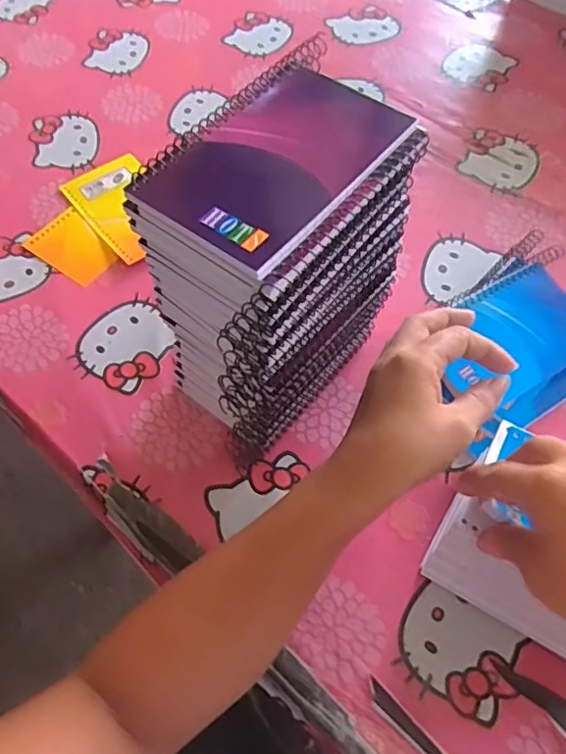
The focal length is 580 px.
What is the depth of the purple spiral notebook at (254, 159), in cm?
29.1
